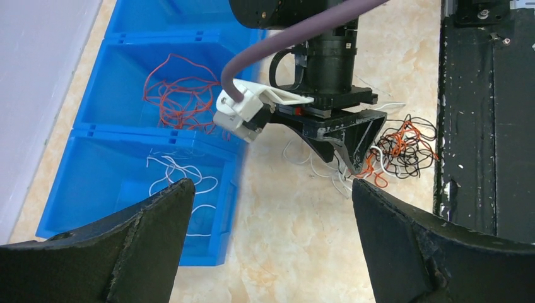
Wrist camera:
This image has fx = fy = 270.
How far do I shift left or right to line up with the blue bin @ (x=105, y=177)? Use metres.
Seen from the wrist camera, the blue bin @ (x=105, y=177) is offset from the fingertips by 0.271 metres to the left.
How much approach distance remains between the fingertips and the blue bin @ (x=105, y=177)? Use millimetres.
The gripper's remaining advance to be level with the blue bin @ (x=105, y=177) is 169 millimetres.
